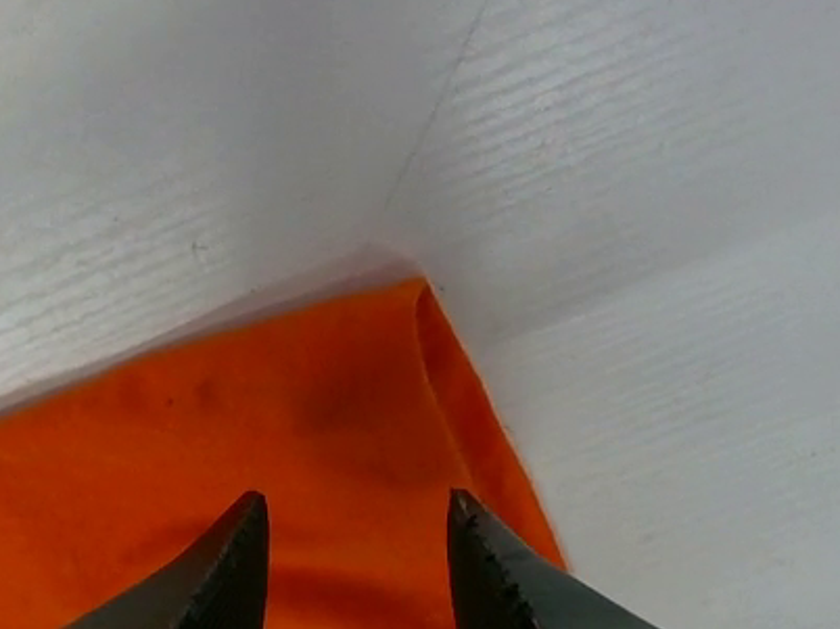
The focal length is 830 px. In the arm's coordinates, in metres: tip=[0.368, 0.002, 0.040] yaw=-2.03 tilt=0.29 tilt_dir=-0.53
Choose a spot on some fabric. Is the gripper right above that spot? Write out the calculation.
Fabric: pixel (343, 408)
Going straight down, the gripper lands at: (358, 398)
Gap right in the image ~ -0.003 m
Gap up in the image ~ -0.003 m
Image right, in the arm's axes = (cos(yaw), sin(yaw)) = (cos(-2.03), sin(-2.03)) = (-0.443, -0.896)
Image up, in the arm's axes = (-sin(yaw), cos(yaw)) = (0.896, -0.443)
Move = gap right * image right + gap up * image up = -0.003 * (-0.443, -0.896) + (-0.003) * (0.896, -0.443) = (-0.001, 0.004) m
New position = tip + move = (0.368, 0.002) + (-0.001, 0.004) = (0.367, 0.006) m
Length of the move = sqrt((-0.001)**2 + 0.004**2) = 0.004 m
Lined up (within 0.02 m)? 0.004 < 0.02, so yes
